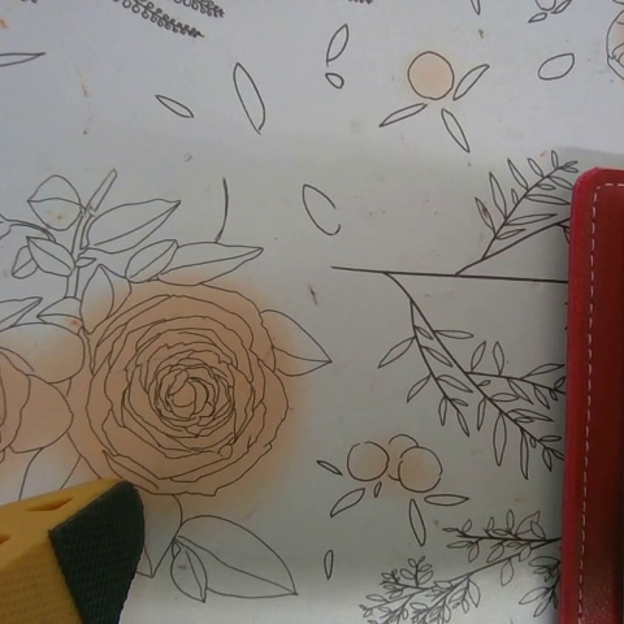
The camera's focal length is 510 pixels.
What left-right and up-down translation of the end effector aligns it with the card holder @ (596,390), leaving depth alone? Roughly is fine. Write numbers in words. Right four centimetres, up two centimetres.
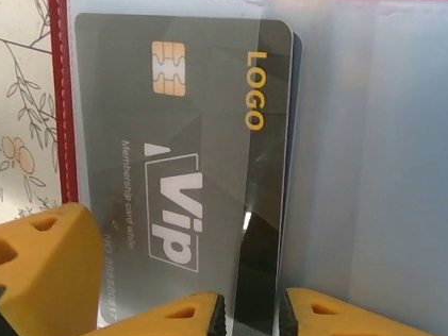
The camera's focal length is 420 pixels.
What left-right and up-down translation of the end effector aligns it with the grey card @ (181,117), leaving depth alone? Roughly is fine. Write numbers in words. Left two centimetres, up four centimetres.
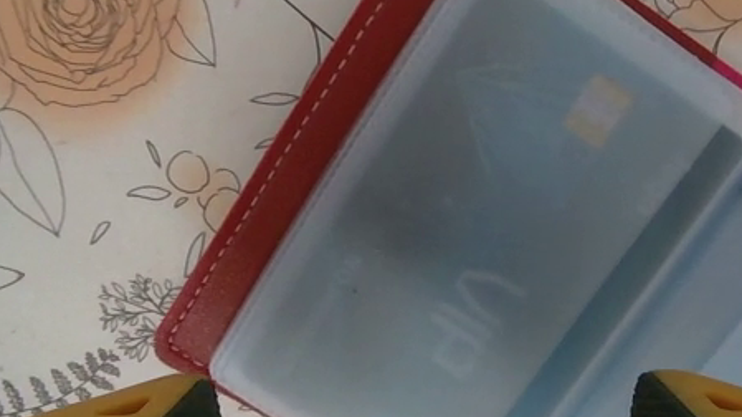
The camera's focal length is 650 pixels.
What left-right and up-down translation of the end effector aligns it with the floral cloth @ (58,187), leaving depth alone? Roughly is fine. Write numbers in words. Left seven centimetres, up one centimetre.
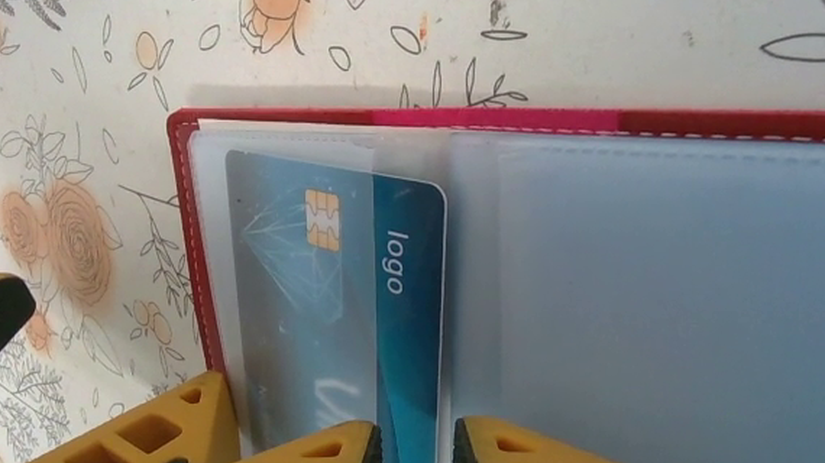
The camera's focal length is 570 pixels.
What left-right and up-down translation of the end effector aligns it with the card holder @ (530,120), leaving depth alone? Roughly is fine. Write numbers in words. Right two centimetres, up five centimetres.
